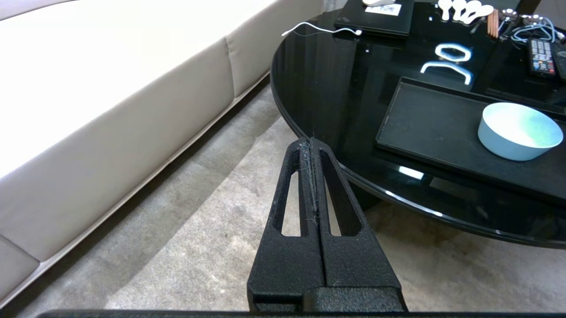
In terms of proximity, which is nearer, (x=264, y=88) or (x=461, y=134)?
(x=461, y=134)

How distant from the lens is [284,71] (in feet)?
2.348

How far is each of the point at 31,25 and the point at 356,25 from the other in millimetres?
1120

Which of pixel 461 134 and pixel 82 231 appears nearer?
pixel 461 134

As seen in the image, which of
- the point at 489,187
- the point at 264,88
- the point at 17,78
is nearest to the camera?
the point at 489,187

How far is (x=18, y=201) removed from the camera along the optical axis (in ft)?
1.966

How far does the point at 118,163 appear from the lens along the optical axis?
78.3 centimetres

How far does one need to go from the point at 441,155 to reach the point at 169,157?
0.803 metres

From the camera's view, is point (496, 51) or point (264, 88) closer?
point (496, 51)

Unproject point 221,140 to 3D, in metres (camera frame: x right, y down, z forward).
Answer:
(-0.256, -0.109, 1.225)

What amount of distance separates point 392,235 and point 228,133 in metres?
0.772

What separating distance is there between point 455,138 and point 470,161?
5.9 centimetres

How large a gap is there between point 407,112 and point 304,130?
0.222 m

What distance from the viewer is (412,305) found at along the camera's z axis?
29.47 inches

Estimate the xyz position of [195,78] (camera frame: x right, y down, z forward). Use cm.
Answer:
(-27.7, -28.1, 91.5)

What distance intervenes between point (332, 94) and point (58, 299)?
899 millimetres

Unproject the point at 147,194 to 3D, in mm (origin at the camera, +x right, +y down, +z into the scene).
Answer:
(-472, 100, 1009)

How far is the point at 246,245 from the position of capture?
0.874 metres

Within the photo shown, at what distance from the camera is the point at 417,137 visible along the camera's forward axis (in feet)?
1.762

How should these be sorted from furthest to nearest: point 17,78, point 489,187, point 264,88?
1. point 264,88
2. point 17,78
3. point 489,187

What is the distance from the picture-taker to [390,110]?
59.3cm

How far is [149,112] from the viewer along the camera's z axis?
2.644ft

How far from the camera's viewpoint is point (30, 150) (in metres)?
0.591
